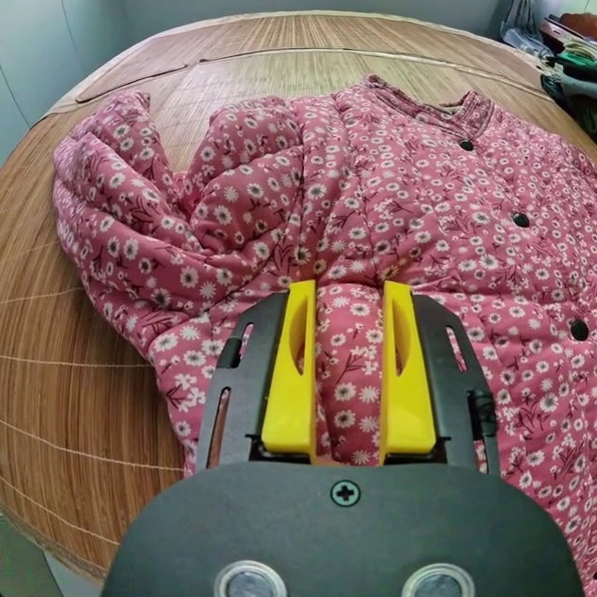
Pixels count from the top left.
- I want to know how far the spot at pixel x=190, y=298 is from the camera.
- 14.7 cm
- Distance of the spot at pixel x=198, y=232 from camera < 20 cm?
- yep
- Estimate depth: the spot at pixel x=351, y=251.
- 16.7 cm
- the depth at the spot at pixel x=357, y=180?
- 19.2 cm
